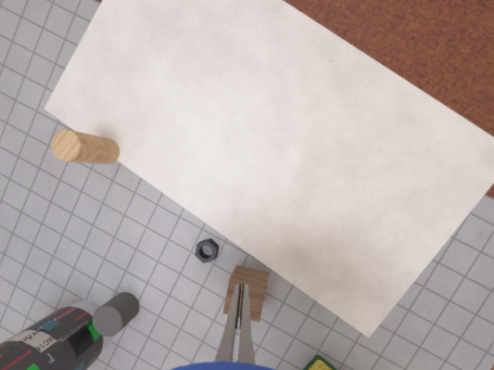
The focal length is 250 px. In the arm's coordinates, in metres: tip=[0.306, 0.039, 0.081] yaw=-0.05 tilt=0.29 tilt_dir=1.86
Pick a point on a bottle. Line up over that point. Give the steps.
Bottle: at (33, 363)
Going straight down, the gripper lands at: (256, 247)
Offset right in the picture: about -0.157 m
Offset up in the picture: about -0.072 m
Picture right, in the arm's axes = (cos(yaw), sin(yaw)) = (cos(-0.05), sin(-0.05)) = (0.999, -0.050)
Picture up, in the arm's axes = (-sin(yaw), cos(yaw)) = (0.050, 0.999)
Move = offset right * picture right + offset up * picture up = -0.157 * (0.999, -0.050) + (-0.072) * (0.050, 0.999) = (-0.160, -0.064) m
Goal = tip + move = (0.306, 0.039) + (-0.160, -0.064) = (0.146, -0.025) m
Distance to move = sqrt((-0.160)^2 + (-0.064)^2) = 0.172 m
Lined up already (within 0.02 m)? 0.172 >= 0.02, so no
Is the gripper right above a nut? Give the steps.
Nut: at (200, 250)
Going straight down, the gripper lands at: (256, 247)
Offset right in the picture: about -0.053 m
Offset up in the picture: about -0.004 m
Picture right, in the arm's axes = (cos(yaw), sin(yaw)) = (cos(-0.05), sin(-0.05)) = (0.999, -0.050)
Picture up, in the arm's axes = (-sin(yaw), cos(yaw)) = (0.050, 0.999)
Move = offset right * picture right + offset up * picture up = -0.053 * (0.999, -0.050) + (-0.004) * (0.050, 0.999) = (-0.053, -0.001) m
Goal = tip + move = (0.306, 0.039) + (-0.053, -0.001) = (0.253, 0.038) m
Distance to move = sqrt((-0.053)^2 + (-0.001)^2) = 0.053 m
Lined up (within 0.02 m)? 0.053 >= 0.02, so no
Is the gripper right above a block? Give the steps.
Block: at (255, 289)
Going straight down, the gripper lands at: (256, 247)
Offset right in the picture: about 0.002 m
Offset up in the picture: about -0.027 m
Picture right, in the arm's axes = (cos(yaw), sin(yaw)) = (cos(-0.05), sin(-0.05)) = (0.999, -0.050)
Picture up, in the arm's axes = (-sin(yaw), cos(yaw)) = (0.050, 0.999)
Move = offset right * picture right + offset up * picture up = 0.002 * (0.999, -0.050) + (-0.027) * (0.050, 0.999) = (0.001, -0.027) m
Goal = tip + move = (0.306, 0.039) + (0.001, -0.027) = (0.307, 0.012) m
Distance to move = sqrt(0.001^2 + (-0.027)^2) = 0.027 m
Lined up (within 0.02 m)? 0.027 >= 0.02, so no
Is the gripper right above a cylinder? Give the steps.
Cylinder: at (116, 313)
Going straight down, the gripper lands at: (256, 247)
Offset right in the picture: about -0.123 m
Offset up in the picture: about -0.057 m
Picture right, in the arm's axes = (cos(yaw), sin(yaw)) = (cos(-0.05), sin(-0.05)) = (0.999, -0.050)
Picture up, in the arm's axes = (-sin(yaw), cos(yaw)) = (0.050, 0.999)
Move = offset right * picture right + offset up * picture up = -0.123 * (0.999, -0.050) + (-0.057) * (0.050, 0.999) = (-0.126, -0.051) m
Goal = tip + move = (0.306, 0.039) + (-0.126, -0.051) = (0.180, -0.012) m
Distance to move = sqrt((-0.126)^2 + (-0.051)^2) = 0.136 m
Lined up (within 0.02 m)? 0.136 >= 0.02, so no
